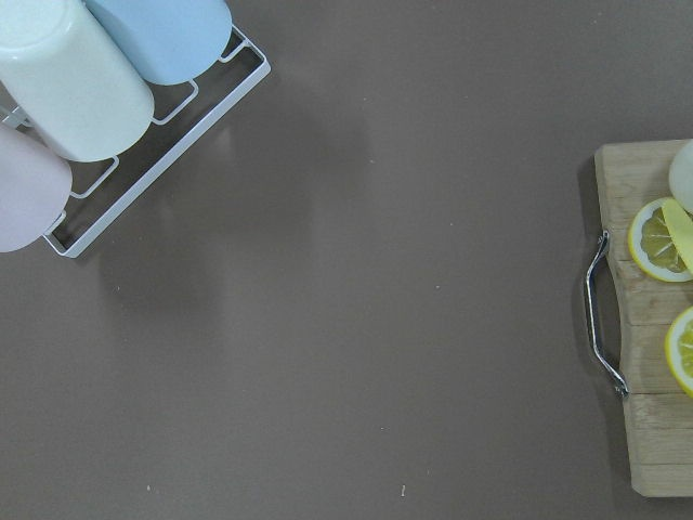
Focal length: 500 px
Please tell me the depth of point (626, 484) as seen from the camera. Answer: 34.1 centimetres.
Along the viewing direction, how far away is point (344, 431)? Answer: 36.8 centimetres.
Distance from point (249, 135) to the cup rack located at (167, 160)? Answer: 7.1 centimetres.
Let me know the depth of the cup rack located at (167, 160). Answer: 41.4 centimetres.
